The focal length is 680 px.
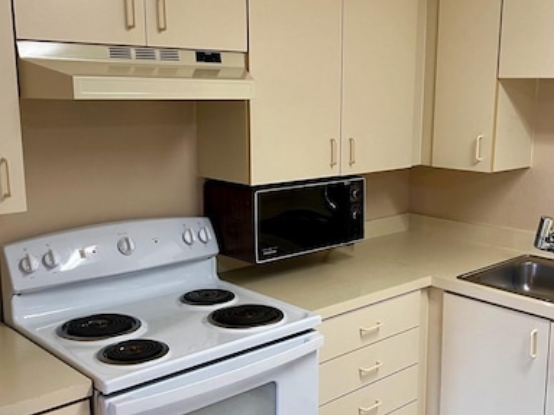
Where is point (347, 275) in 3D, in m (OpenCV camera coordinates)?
(0.27, 0.26, 2.60)

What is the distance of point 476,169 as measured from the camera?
2.75m

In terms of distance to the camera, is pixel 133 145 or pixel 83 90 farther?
pixel 133 145

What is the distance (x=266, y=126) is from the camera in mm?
2309

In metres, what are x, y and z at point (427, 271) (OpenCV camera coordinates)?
(0.60, 0.25, 2.64)

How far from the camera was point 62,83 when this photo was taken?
68.2 inches

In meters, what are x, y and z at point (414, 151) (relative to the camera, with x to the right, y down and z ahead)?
(0.59, -0.24, 2.88)

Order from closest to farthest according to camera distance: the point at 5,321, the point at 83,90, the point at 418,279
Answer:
the point at 83,90 → the point at 5,321 → the point at 418,279

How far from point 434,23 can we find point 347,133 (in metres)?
0.68

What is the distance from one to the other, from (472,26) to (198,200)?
1287 millimetres

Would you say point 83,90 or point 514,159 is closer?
point 83,90

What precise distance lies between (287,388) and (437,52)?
156 centimetres

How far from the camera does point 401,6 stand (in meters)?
2.70

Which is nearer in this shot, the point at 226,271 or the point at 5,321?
the point at 5,321

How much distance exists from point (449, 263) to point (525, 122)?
69cm

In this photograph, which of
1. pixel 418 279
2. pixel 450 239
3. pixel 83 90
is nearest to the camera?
pixel 83 90

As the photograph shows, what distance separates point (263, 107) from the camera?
7.53 feet

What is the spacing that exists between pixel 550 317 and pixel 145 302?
137 centimetres

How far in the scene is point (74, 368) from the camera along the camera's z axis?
1.81 m

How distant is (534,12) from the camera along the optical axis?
8.13 feet

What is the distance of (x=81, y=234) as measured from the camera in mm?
2201

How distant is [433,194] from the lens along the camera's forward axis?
3.26 meters

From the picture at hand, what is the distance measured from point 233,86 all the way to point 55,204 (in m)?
0.70
